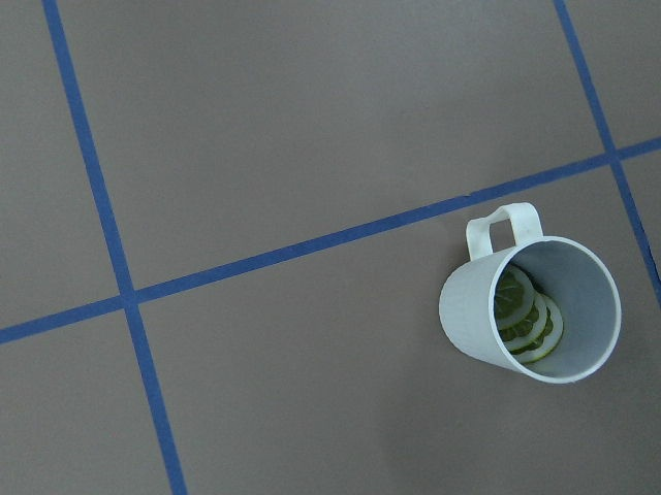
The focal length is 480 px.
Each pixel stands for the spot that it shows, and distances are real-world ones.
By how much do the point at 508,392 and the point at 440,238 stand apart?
5.15 inches

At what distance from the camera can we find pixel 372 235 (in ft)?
1.225

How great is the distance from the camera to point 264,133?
0.371 meters

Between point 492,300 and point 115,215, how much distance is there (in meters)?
0.269

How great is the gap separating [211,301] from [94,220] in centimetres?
10.3

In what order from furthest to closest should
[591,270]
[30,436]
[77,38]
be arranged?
[77,38] > [30,436] > [591,270]

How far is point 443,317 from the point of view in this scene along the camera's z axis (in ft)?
1.187

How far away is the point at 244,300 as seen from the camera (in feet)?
1.172

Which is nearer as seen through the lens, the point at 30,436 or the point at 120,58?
the point at 30,436

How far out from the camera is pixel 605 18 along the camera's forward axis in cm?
41.5

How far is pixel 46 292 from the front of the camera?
1.117ft

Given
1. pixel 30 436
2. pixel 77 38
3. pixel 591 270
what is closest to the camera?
pixel 591 270

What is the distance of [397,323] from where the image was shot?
369mm

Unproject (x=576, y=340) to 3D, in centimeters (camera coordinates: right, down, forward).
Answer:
(16.1, 5.9, 31.5)

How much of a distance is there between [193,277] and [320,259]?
0.312 ft

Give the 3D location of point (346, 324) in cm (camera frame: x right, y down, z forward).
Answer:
(1.2, 5.6, 36.5)

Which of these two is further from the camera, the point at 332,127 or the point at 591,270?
the point at 332,127

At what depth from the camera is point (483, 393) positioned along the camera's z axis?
1.218ft

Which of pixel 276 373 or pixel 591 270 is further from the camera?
pixel 276 373

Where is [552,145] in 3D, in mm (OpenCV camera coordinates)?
(183, -87, 398)

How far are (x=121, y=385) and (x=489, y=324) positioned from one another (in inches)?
10.00

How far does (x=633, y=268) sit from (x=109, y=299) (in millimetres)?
412

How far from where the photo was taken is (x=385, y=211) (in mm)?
377
